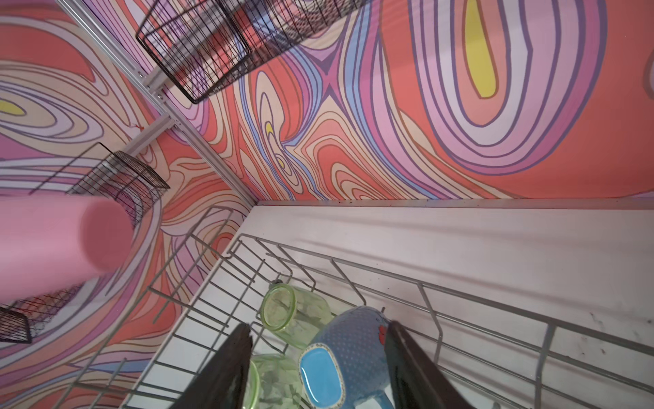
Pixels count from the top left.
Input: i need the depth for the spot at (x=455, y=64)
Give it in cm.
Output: Roughly 31.8 centimetres from the viewpoint.
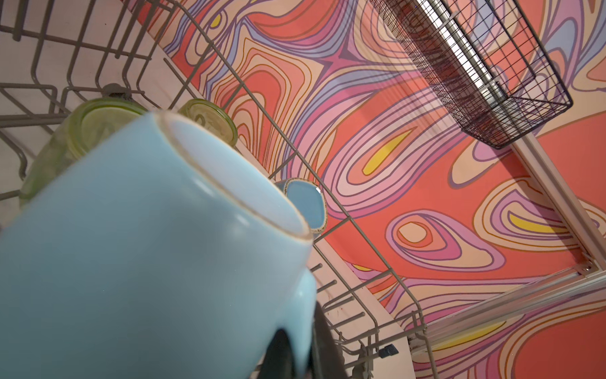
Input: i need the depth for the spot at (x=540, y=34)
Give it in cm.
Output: Roughly 42.3 centimetres from the viewpoint.
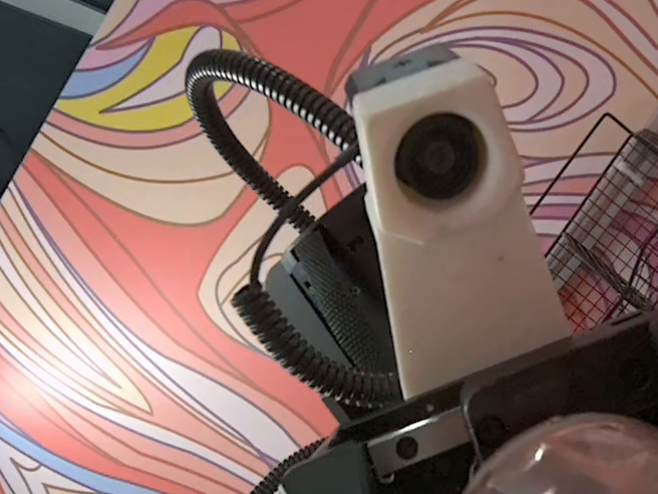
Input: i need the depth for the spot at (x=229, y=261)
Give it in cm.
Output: Roughly 80.6 centimetres from the viewpoint.
